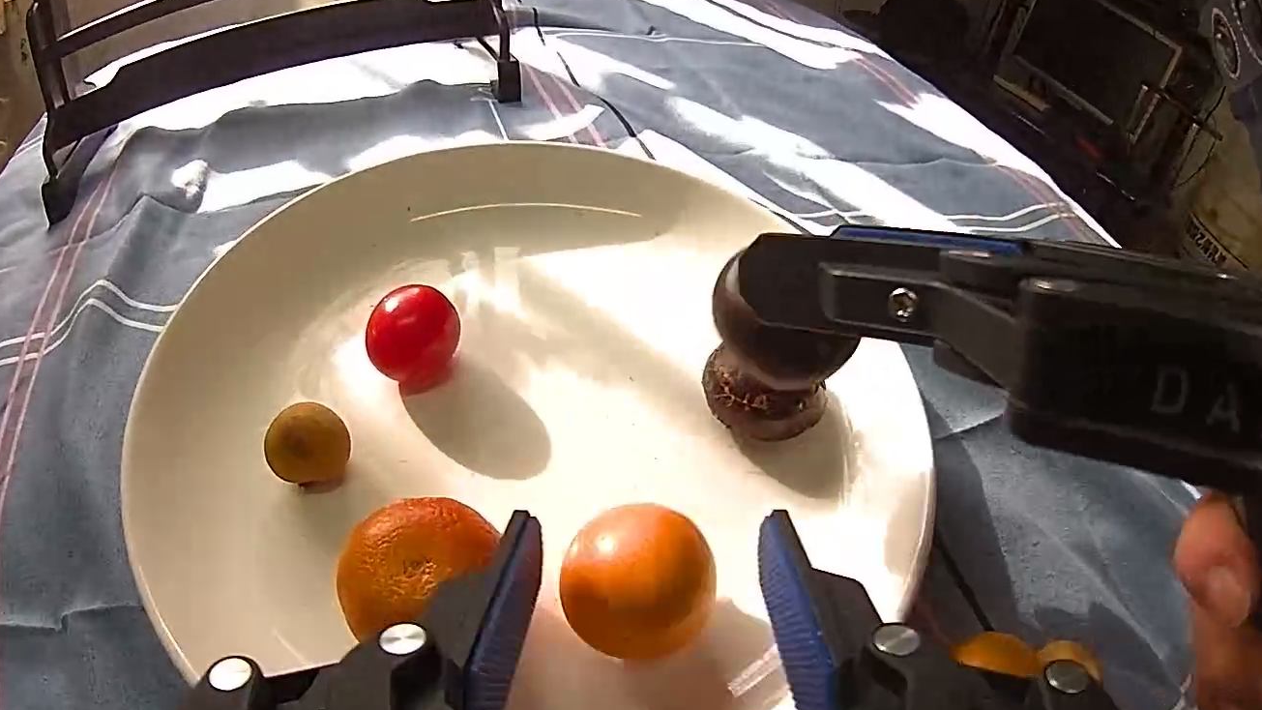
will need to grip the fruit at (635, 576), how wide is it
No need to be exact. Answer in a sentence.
The width across the fruit at (635, 576) works out to 35 mm.
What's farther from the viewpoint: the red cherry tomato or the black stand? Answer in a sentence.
Out of the red cherry tomato and the black stand, the one further from the camera is the black stand.
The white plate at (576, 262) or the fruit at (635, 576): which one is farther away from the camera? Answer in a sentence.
In this photo, of the white plate at (576, 262) and the fruit at (635, 576), the more distant one is the white plate.
